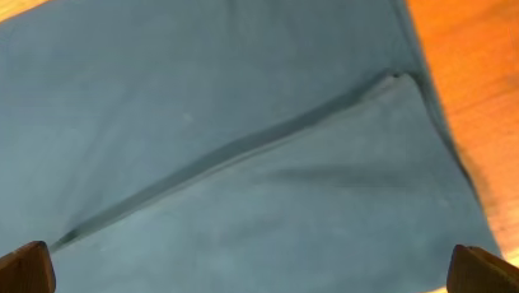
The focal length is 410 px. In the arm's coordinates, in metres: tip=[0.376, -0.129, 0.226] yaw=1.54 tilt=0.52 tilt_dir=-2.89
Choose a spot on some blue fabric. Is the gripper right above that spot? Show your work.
Blue fabric: pixel (32, 131)
Spot straight below the gripper: (307, 176)
Offset right in the image ≈ -0.249 m
Offset up in the image ≈ 0.034 m
Image right, in the arm's axes = (cos(yaw), sin(yaw)) = (cos(1.54), sin(1.54)) = (0.031, 1.000)
Image up, in the arm's axes = (-sin(yaw), cos(yaw)) = (-1.000, 0.031)
Move = offset right × image right + offset up × image up = -0.249 × (0.031, 1.000) + 0.034 × (-1.000, 0.031) = (-0.042, -0.248) m
Target = tip + move = (0.376, -0.129) + (-0.042, -0.248) = (0.334, -0.377) m
Distance to move = √((-0.042)² + (-0.248)²) = 0.252 m
Lined up (within 0.02 m)? 0.252 ≥ 0.02, so no
